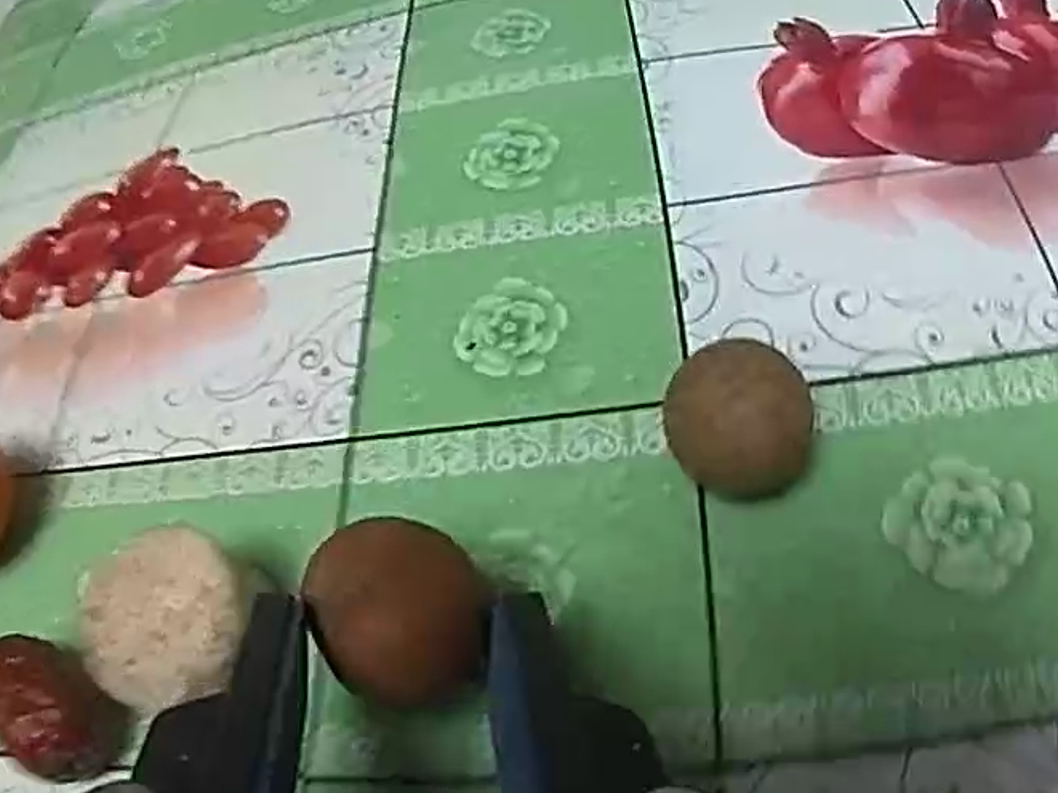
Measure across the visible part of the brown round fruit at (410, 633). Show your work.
True span ≈ 2.5 cm
Edges: (366, 519), (436, 700)
Span in the image = sqrt((436 - 366)^2 + (700 - 519)^2) = 194 px
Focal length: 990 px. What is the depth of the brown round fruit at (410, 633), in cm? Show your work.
Depth = focal length * true span / span in the image = 990 * 2.5 / 194 = 12.8 cm
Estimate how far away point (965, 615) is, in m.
0.113
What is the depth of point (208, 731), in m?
0.093
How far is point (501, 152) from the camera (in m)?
0.206
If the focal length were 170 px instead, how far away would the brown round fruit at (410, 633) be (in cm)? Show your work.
Depth = focal length * true span / span in the image = 170 * 2.5 / 194 = 2.2 cm
